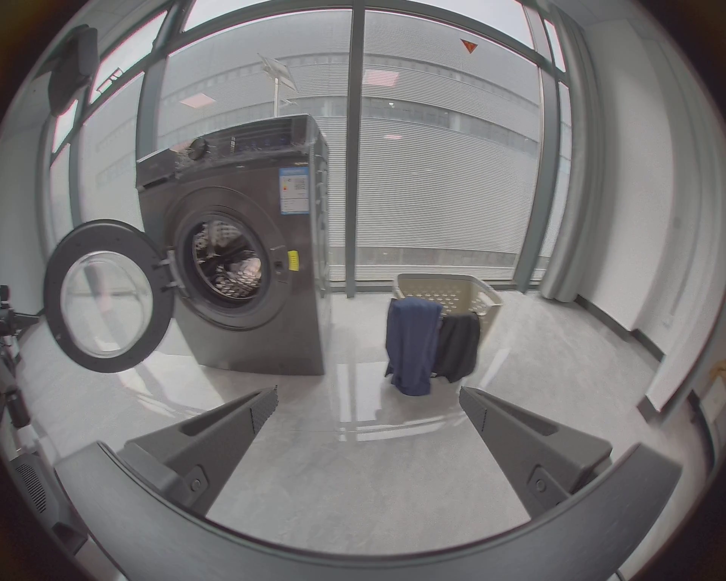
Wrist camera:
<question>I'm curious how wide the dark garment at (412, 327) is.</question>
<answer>16.3 cm</answer>
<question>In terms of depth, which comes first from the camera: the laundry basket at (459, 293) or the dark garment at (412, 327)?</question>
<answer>the dark garment</answer>
